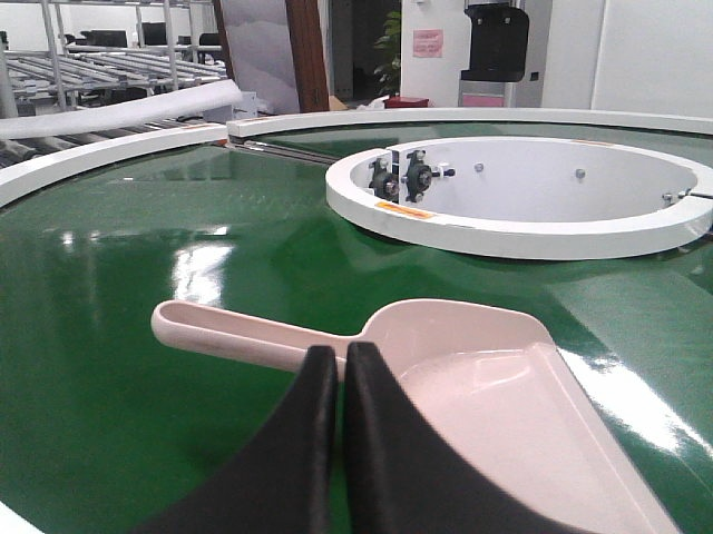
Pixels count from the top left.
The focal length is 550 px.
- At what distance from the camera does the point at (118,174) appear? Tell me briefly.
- Estimated at 105.3 centimeters.
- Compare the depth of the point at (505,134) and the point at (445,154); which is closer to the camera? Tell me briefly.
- The point at (445,154), it seems.
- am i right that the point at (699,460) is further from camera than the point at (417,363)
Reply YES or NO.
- NO
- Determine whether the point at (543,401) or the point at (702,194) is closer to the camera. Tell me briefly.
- The point at (543,401), I think.
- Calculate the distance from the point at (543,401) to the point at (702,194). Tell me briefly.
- 51.5 centimeters
